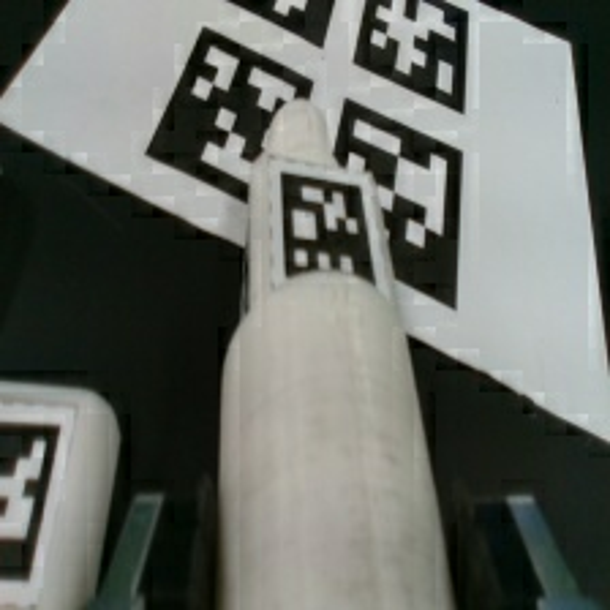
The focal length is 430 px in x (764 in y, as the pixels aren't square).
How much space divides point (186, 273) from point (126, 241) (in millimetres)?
20

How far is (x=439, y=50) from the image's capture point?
191 mm

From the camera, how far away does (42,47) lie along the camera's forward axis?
0.16 m

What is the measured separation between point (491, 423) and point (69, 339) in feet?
0.39

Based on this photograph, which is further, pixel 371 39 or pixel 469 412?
pixel 371 39

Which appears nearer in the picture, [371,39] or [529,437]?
[529,437]

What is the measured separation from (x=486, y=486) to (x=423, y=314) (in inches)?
1.34

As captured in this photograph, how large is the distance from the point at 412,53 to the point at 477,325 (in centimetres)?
8.2

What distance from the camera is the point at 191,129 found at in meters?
0.15

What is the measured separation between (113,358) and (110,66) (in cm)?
7.4

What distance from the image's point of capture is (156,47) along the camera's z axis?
16.7 cm

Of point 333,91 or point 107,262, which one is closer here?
point 107,262

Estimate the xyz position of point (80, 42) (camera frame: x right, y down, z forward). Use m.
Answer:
(-0.087, -0.055, 0.163)

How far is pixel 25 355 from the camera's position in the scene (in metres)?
0.12

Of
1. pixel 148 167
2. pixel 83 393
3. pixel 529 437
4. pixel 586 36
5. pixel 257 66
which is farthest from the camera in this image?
pixel 586 36

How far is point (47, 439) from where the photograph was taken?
3.78 inches

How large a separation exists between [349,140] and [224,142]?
46 millimetres

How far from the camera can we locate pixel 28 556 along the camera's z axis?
8.7 centimetres

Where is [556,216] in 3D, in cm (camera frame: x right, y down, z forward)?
(9.2, -1.7, 16.1)

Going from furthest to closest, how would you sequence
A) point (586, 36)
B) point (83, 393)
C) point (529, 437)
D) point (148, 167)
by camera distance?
point (586, 36) → point (148, 167) → point (529, 437) → point (83, 393)

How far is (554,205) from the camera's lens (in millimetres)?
163

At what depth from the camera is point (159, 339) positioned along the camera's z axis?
4.80 inches

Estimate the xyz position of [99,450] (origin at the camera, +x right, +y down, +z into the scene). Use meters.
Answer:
(-0.048, 0.019, 0.099)
